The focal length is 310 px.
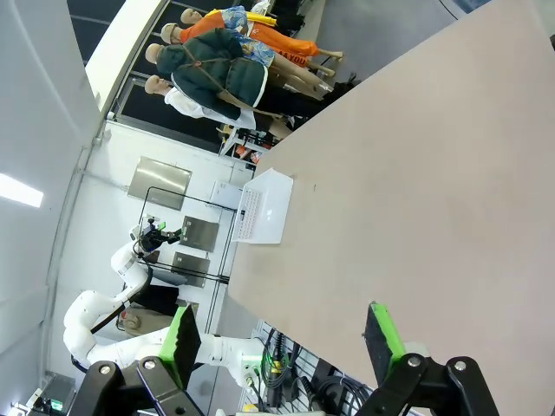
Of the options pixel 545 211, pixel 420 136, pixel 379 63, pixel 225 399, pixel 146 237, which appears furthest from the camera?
pixel 225 399

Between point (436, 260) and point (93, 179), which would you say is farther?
point (93, 179)

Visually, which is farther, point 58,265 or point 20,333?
point 58,265

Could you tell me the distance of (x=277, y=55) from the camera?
2.32 m

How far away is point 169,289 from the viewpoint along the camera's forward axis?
392.1cm

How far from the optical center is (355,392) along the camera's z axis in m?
0.61

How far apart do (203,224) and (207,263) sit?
0.54 metres

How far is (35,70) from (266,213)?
2046 millimetres

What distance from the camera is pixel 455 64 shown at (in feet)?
1.32

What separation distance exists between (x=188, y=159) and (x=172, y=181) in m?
0.40

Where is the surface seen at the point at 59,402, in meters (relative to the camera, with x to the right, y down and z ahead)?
(-2.951, 2.461, 2.963)

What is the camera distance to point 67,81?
2134mm

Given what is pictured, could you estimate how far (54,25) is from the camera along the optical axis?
1467mm

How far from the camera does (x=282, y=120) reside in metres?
2.76

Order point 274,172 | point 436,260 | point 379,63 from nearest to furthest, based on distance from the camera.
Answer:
point 436,260
point 274,172
point 379,63

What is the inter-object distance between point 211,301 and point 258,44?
3.32 metres

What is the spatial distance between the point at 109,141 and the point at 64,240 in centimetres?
145.8

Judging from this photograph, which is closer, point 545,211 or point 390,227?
point 545,211

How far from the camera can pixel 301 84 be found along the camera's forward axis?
8.315 feet

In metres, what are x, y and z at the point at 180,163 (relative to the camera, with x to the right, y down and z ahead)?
(-1.370, -0.771, 4.197)

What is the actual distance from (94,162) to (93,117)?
692 millimetres

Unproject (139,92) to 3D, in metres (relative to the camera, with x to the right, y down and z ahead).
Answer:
(-2.020, -1.823, 3.994)

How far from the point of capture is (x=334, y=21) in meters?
3.32
